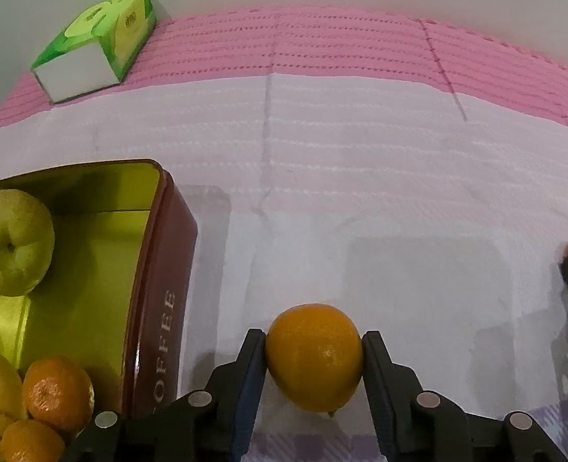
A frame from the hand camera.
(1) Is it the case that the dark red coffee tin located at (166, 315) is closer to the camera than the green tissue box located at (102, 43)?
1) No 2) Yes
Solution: 2
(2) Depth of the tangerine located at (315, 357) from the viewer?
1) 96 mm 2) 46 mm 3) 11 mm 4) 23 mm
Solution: 1
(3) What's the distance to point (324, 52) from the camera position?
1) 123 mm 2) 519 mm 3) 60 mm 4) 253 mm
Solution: 4
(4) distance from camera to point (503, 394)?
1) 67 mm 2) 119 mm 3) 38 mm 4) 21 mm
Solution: 2
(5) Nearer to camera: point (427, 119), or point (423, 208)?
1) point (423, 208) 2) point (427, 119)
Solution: 1
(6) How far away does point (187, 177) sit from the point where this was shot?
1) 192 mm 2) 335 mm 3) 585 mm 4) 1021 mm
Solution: 1
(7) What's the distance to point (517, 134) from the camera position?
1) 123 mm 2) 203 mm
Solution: 2
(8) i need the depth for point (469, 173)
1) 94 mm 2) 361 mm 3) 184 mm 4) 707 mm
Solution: 3
